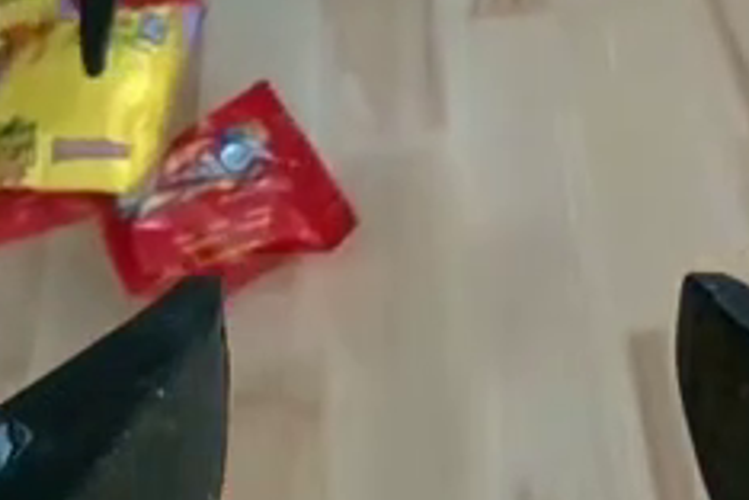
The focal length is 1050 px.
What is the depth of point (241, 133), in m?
0.343
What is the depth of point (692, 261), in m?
0.316
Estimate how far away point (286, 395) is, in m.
0.302
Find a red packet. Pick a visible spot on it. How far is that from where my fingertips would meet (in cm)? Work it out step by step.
Where the fingertips would meet: at (484, 332), depth ~ 10.9 cm
Red packet: at (241, 206), depth ~ 32.3 cm
Forward = object depth - fingertip depth = 32.3 - 10.9 = 21.4 cm
Right of the fingertips ~ -5.4 cm
Down from the fingertips ~ -0.2 cm
Total distance = sqrt(forward**2 + right**2 + down**2) = sqrt(21.4**2 + (-5.4)**2 + (-0.2)**2) = 22.1 cm
